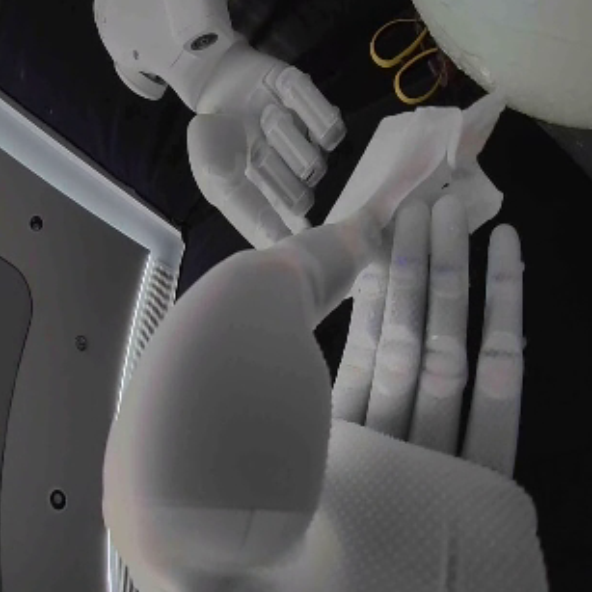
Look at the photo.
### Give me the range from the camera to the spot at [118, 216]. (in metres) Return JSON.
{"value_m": 1.331}

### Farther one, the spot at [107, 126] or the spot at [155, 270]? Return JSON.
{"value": "spot at [155, 270]"}

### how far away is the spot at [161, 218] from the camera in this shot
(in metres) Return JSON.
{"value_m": 1.559}

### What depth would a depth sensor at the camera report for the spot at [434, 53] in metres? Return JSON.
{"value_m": 0.237}

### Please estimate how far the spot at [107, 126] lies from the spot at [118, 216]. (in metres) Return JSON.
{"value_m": 0.429}

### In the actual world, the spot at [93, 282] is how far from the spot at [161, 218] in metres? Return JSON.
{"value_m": 0.562}

